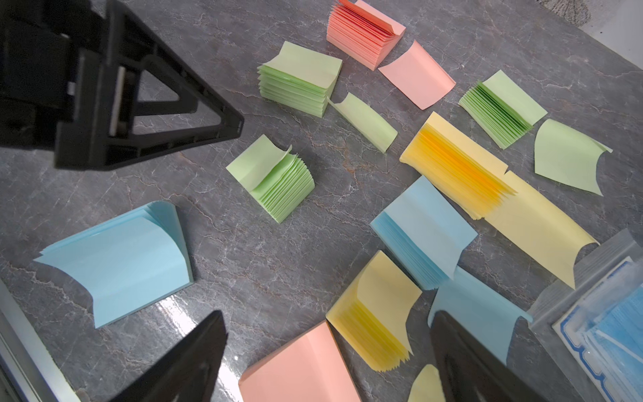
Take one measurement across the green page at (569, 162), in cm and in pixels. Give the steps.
Physical size ≈ 6.4 cm
Edges: (562, 182), (581, 132)
Apparent size = sqrt((581 - 562)^2 + (182 - 132)^2) = 53 px
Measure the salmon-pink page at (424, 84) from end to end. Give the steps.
Physical size ≈ 7.7 cm
Edges: (399, 57), (439, 99)
Apparent size = sqrt((439 - 399)^2 + (99 - 57)^2) = 58 px
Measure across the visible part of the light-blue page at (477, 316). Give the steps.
Physical size ≈ 8.1 cm
Edges: (437, 292), (511, 337)
Apparent size = sqrt((511 - 437)^2 + (337 - 292)^2) = 87 px
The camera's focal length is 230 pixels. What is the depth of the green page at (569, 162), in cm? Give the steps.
Distance = focal length * physical size / apparent size = 230 * 6.4 / 53 = 27.8 cm
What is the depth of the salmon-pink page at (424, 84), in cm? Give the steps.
Distance = focal length * physical size / apparent size = 230 * 7.7 / 58 = 30.5 cm
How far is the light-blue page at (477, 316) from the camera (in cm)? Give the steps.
Distance = focal length * physical size / apparent size = 230 * 8.1 / 87 = 21.4 cm
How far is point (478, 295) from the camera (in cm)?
22.1
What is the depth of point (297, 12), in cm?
33.2
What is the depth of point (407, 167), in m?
0.267
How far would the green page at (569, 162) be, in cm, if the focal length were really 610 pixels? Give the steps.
Distance = focal length * physical size / apparent size = 610 * 6.4 / 53 = 73.7 cm
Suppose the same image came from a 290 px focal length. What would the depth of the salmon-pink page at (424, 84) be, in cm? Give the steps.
Distance = focal length * physical size / apparent size = 290 * 7.7 / 58 = 38.5 cm
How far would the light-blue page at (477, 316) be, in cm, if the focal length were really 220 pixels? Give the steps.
Distance = focal length * physical size / apparent size = 220 * 8.1 / 87 = 20.5 cm
